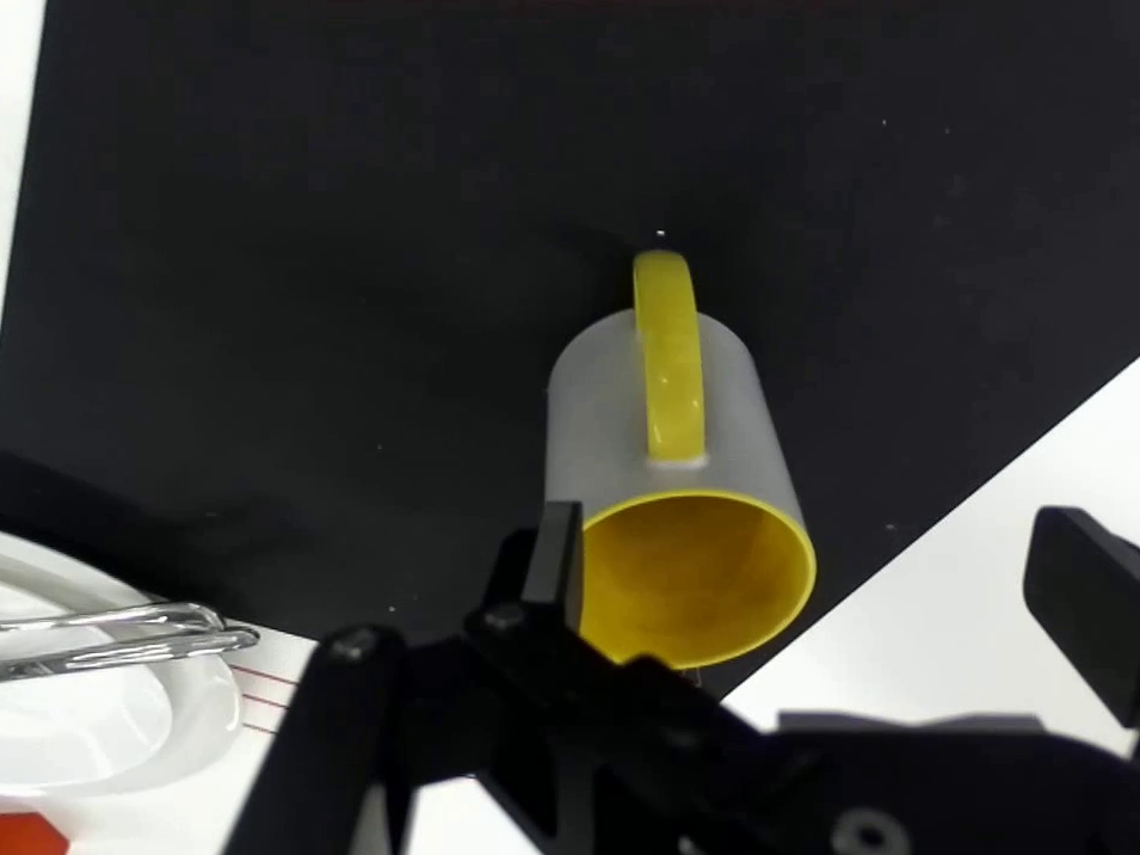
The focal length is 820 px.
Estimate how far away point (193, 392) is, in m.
0.30
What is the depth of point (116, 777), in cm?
45.2
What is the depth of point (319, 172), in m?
0.25
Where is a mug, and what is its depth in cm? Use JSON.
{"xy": [665, 455], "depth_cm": 22.2}
